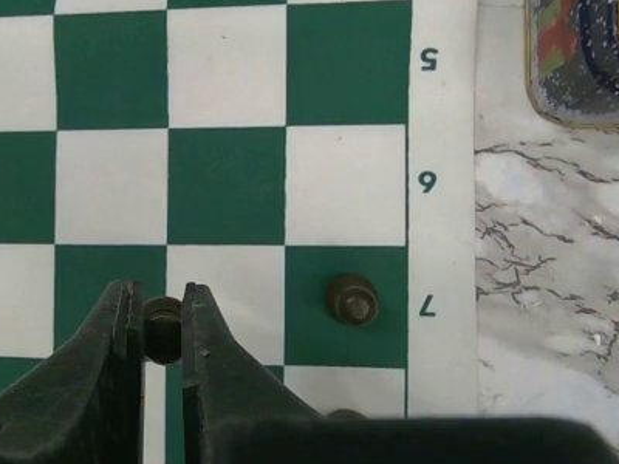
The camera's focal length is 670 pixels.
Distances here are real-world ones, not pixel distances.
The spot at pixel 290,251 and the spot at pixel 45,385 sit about 130 mm from each other.
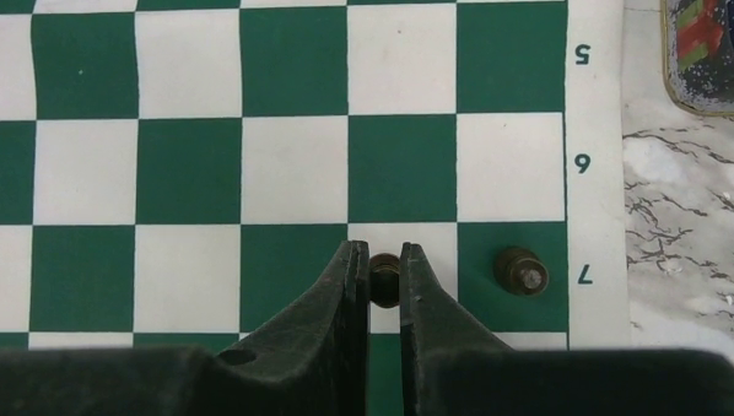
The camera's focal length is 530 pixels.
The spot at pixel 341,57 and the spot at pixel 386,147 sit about 35 mm from each other.
